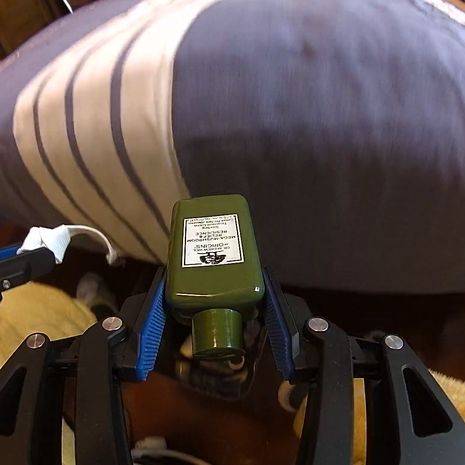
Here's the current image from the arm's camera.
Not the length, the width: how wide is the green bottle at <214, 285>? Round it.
Roughly 4 centimetres

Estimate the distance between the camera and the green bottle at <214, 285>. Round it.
Roughly 10 centimetres

